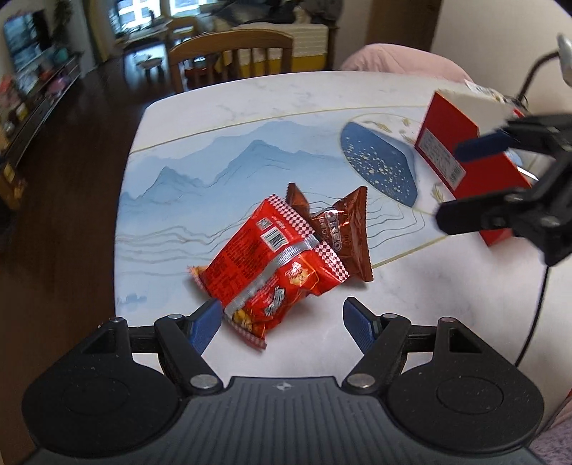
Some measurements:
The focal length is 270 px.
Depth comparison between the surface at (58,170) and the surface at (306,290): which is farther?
surface at (58,170)

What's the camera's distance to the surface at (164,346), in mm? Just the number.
76

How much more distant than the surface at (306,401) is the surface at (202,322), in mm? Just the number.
55

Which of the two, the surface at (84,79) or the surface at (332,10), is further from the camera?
surface at (84,79)

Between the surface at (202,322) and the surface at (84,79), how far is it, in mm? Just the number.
4434

